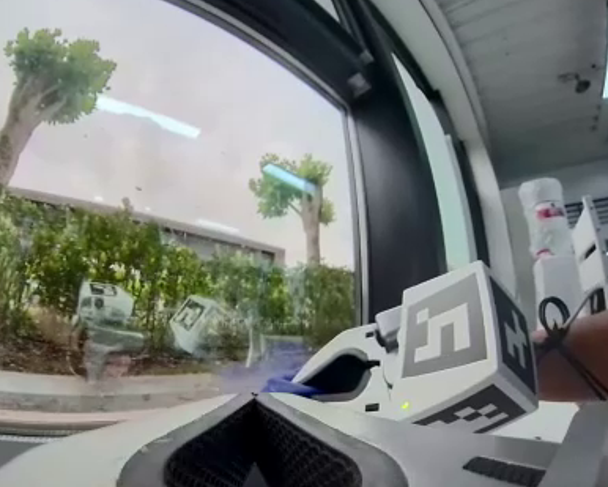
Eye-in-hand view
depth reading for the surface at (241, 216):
302 millimeters
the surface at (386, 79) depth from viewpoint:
467 millimeters
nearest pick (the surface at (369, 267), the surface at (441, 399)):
the surface at (441, 399)
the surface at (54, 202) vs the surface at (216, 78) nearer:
the surface at (54, 202)
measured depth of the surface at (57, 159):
158 millimeters
